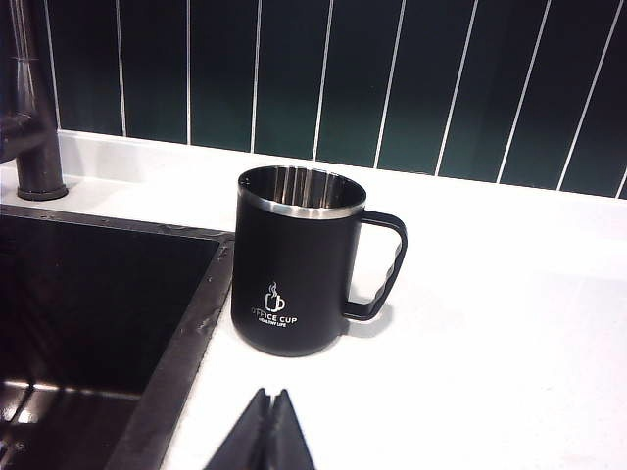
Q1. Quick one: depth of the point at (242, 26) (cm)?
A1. Roughly 48.9 cm

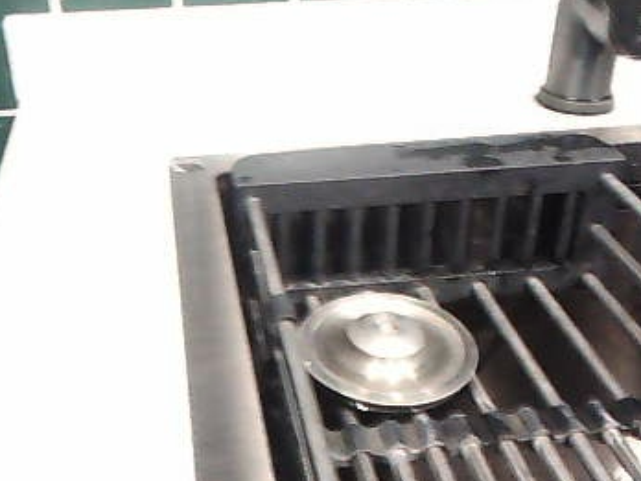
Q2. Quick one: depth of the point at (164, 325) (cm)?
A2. Roughly 32.5 cm

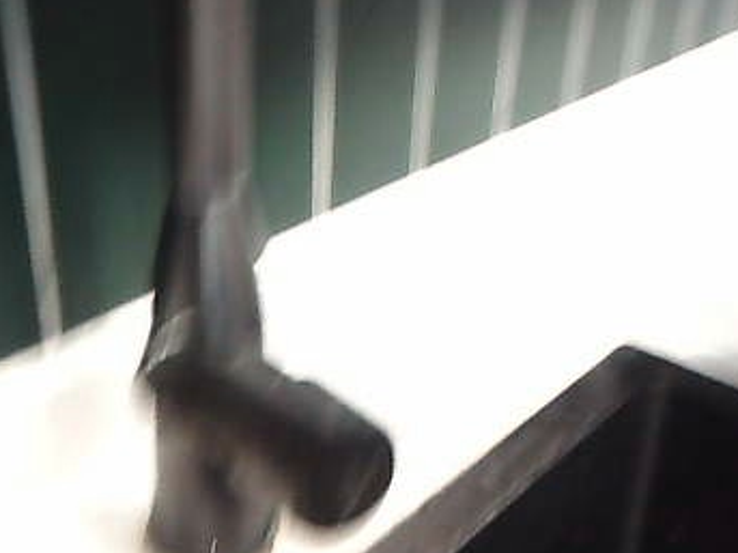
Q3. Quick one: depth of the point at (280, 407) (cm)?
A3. Roughly 28.6 cm

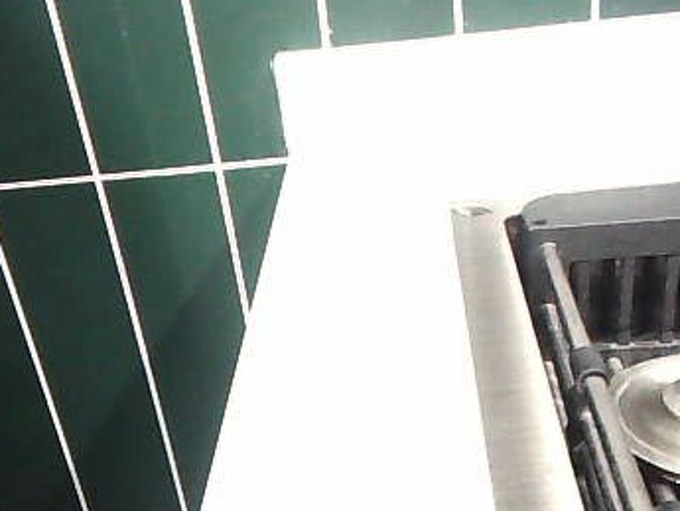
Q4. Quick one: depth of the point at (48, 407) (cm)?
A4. Roughly 65.4 cm

